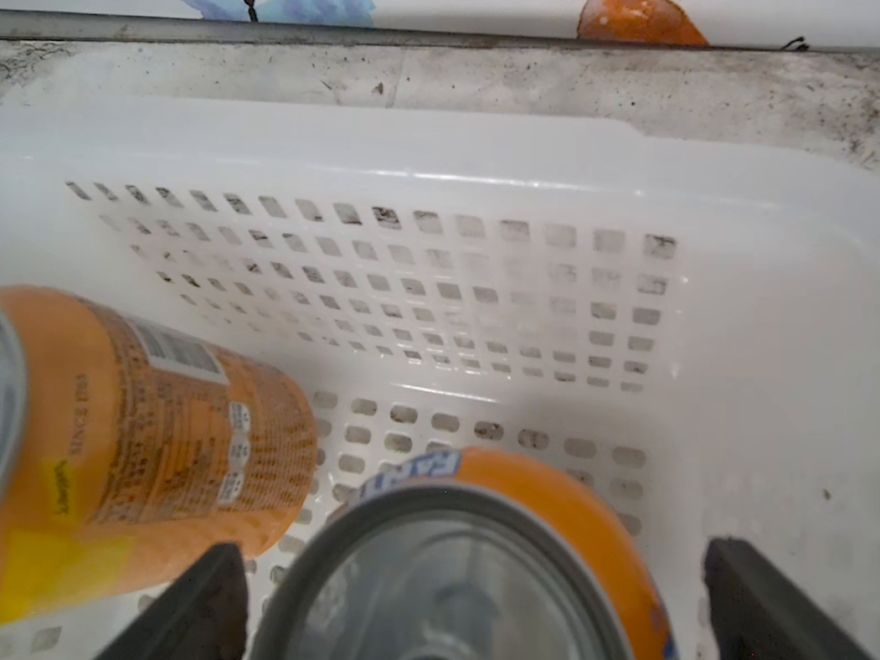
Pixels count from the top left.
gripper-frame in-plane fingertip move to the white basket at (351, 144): left 2.6 centimetres / up 5.3 centimetres
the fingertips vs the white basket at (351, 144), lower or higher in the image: lower
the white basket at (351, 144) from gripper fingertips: 8.5 centimetres
